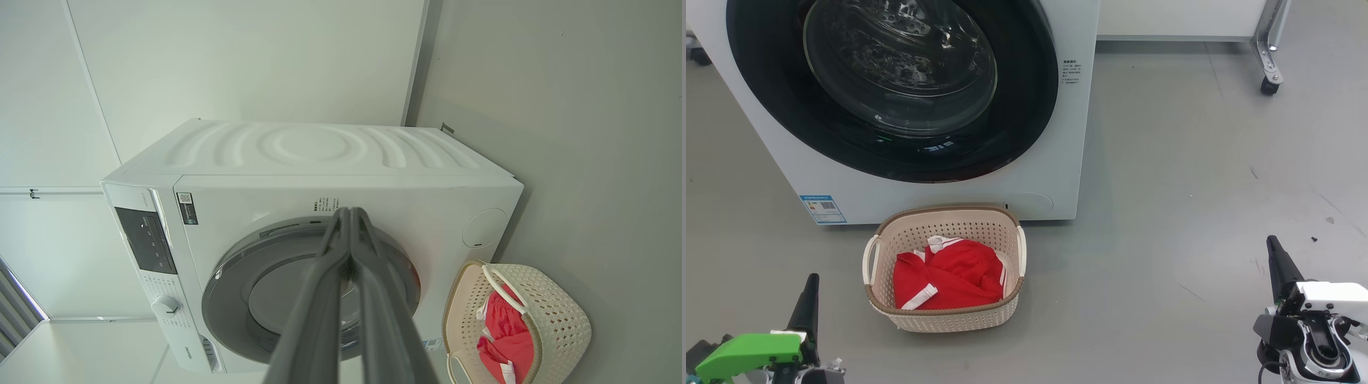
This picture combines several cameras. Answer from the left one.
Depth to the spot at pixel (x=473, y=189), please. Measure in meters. about 0.468 meters
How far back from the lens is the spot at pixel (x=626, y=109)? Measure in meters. about 0.339 meters
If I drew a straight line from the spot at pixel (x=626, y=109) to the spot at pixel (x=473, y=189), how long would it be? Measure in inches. about 9.0 inches
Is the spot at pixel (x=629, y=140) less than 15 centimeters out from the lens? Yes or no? no
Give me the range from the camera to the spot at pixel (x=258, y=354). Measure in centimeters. about 59.0 centimeters
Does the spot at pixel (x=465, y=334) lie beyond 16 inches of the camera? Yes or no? yes
